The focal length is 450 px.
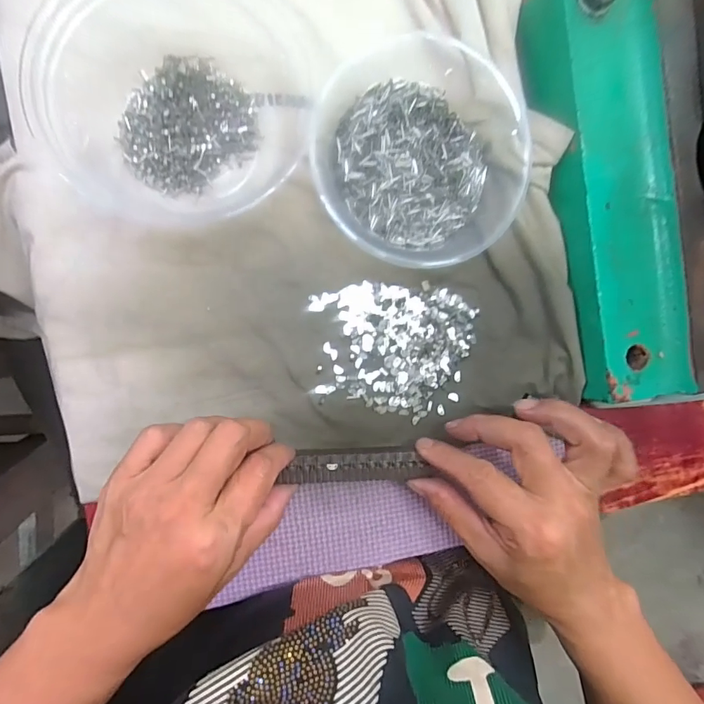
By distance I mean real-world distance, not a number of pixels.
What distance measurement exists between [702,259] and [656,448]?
0.492 feet

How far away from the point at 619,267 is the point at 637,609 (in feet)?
0.651

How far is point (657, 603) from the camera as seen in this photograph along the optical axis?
1189mm

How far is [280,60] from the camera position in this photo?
280mm

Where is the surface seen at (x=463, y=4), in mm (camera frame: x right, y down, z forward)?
(69, -213, 277)

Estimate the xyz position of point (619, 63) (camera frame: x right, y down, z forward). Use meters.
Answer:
(0.151, -0.163, 0.255)

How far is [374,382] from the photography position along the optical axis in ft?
0.938

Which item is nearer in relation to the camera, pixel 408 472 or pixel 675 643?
pixel 408 472

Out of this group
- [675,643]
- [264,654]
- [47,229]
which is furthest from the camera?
[675,643]

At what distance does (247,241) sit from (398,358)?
0.385 ft

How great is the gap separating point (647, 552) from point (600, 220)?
124.5cm

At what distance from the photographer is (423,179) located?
267 mm

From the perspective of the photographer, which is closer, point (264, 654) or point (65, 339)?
point (264, 654)

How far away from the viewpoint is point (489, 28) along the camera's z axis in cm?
27.9

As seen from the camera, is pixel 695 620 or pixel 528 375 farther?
pixel 695 620

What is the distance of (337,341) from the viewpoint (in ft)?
0.925

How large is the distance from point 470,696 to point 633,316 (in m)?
0.221

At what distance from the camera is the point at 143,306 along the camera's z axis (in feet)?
0.869

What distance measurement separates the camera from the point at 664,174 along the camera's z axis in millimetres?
254

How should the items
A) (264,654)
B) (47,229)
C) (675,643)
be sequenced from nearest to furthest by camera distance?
(264,654) < (47,229) < (675,643)

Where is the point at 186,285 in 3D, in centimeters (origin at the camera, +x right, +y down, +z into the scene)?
(-9.8, -4.0, 26.7)

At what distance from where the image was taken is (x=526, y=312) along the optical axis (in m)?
0.287

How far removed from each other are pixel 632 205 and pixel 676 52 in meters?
0.084
